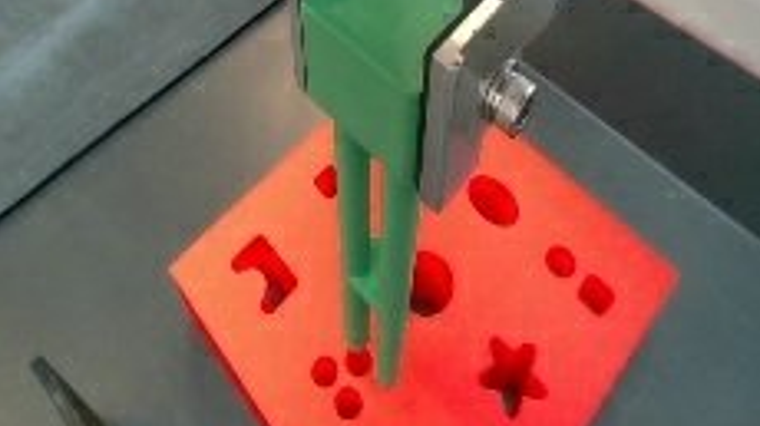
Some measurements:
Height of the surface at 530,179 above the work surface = 49 mm
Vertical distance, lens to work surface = 325 mm
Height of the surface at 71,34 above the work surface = 47 mm
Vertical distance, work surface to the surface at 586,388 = 50 mm
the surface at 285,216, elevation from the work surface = 48 mm
